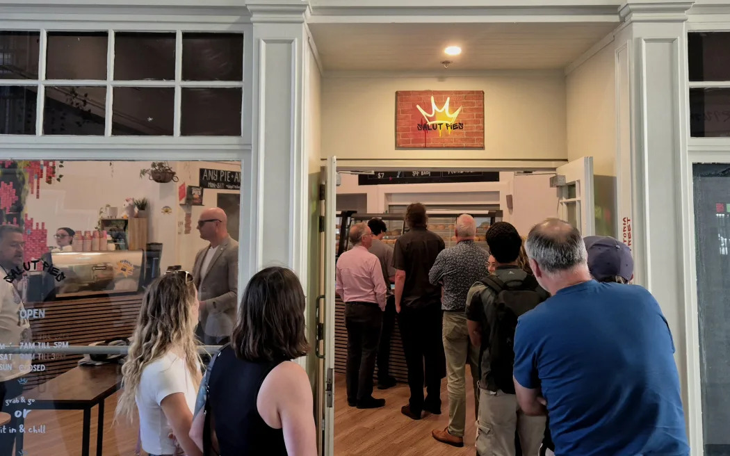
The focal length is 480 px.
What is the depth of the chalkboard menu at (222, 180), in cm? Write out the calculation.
Edges: (198, 177), (240, 180)
True size ≈ 21.7 cm
Size in pixels = √((240 − 198)² + (180 − 177)²) = 42 px
Depth = focal length × true size / size in pixels = 480 × 21.7 / 42 = 248.0 cm
